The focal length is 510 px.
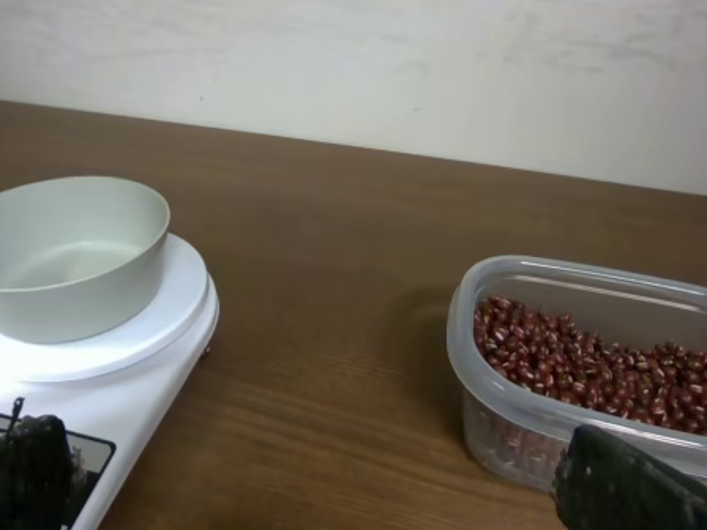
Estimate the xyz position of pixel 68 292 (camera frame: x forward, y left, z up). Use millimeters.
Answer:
(236, 136, -13)

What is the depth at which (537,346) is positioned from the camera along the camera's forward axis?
10.58 inches

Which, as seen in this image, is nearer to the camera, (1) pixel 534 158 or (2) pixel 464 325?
(2) pixel 464 325

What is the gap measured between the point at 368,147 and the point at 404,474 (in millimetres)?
435

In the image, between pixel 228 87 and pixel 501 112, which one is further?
pixel 228 87

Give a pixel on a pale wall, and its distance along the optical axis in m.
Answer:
(455,55), 0.545 m

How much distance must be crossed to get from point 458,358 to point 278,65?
0.469 metres

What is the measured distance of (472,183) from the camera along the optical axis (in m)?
0.555

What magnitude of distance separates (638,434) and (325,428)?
150 millimetres

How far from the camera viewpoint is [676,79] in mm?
517

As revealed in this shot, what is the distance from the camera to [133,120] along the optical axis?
64.9cm

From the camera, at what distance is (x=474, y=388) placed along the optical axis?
22.2 centimetres

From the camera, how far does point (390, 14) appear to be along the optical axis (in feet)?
1.759

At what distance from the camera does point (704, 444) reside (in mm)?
201

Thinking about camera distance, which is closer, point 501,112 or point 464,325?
point 464,325

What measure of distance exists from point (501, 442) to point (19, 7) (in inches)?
29.00

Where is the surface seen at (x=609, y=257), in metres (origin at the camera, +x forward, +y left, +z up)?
(0.453, -0.220, 0.006)

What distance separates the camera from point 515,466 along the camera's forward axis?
25.2cm
